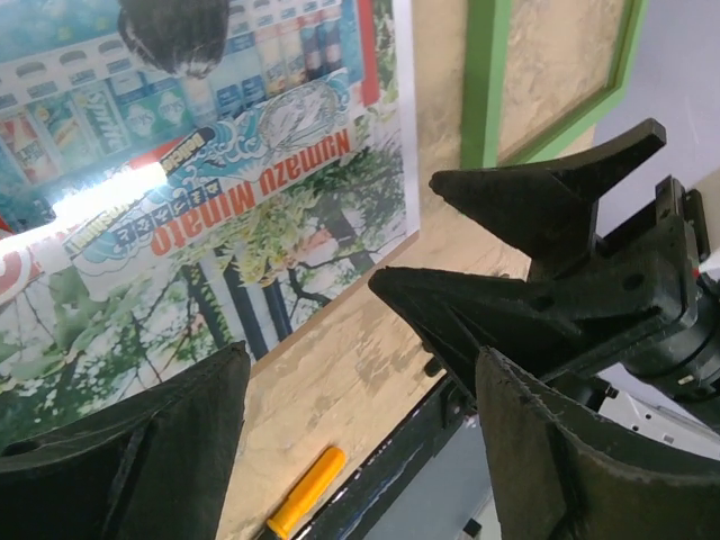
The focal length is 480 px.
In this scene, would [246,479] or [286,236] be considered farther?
[246,479]

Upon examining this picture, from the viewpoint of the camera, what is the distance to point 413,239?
34.4cm

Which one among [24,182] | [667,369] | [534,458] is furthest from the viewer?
[667,369]

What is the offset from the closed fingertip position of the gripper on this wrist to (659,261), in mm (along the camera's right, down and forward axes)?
(100, -28, 9)

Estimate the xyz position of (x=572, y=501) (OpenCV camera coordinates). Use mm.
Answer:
(32, 35, 71)

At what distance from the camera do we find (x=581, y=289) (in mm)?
171

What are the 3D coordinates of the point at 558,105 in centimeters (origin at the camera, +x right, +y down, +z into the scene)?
(19.8, -16.4, 47.0)

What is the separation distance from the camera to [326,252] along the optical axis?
0.915 ft

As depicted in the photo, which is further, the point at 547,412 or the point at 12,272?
the point at 12,272

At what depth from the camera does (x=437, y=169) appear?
0.345 metres

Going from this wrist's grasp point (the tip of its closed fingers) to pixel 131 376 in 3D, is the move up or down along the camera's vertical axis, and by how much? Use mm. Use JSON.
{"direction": "down", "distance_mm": 20}

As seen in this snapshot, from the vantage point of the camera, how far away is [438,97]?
0.313 m

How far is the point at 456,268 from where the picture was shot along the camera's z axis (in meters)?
0.432

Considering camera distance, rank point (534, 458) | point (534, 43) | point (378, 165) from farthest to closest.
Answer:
1. point (534, 43)
2. point (378, 165)
3. point (534, 458)

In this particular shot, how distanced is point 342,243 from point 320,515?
0.261 metres

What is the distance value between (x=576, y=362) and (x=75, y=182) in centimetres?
18.9

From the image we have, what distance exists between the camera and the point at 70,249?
0.174m

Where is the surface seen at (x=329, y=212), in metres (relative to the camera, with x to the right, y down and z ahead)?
(-0.017, -0.032, 0.267)

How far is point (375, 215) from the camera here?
0.301 meters

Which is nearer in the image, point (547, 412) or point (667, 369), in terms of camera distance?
point (547, 412)

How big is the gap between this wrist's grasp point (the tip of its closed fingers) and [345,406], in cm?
24.0

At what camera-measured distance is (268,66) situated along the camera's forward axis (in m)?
0.205

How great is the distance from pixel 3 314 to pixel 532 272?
245 mm

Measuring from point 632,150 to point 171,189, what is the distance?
0.211 meters

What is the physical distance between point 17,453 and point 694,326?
0.231 metres

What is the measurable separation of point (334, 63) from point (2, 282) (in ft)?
0.527

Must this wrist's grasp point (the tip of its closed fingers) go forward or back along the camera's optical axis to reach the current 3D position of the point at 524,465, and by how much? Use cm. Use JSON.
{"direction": "back", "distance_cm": 5.4}
